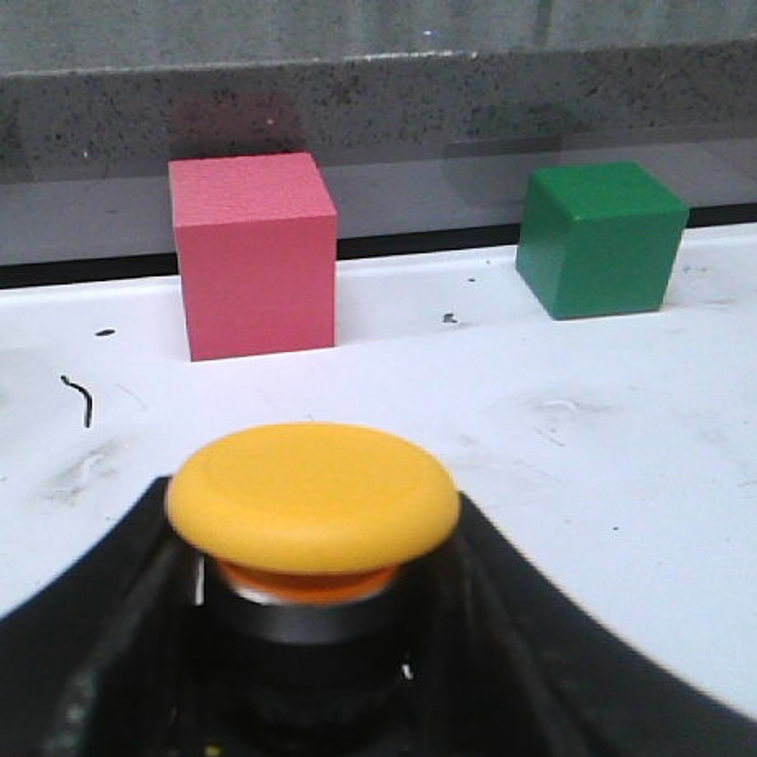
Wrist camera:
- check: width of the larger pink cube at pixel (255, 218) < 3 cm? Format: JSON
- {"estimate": false}
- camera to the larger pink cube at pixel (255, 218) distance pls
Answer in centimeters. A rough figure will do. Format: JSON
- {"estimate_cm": 29}
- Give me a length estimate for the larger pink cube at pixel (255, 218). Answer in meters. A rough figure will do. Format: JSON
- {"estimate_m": 0.08}
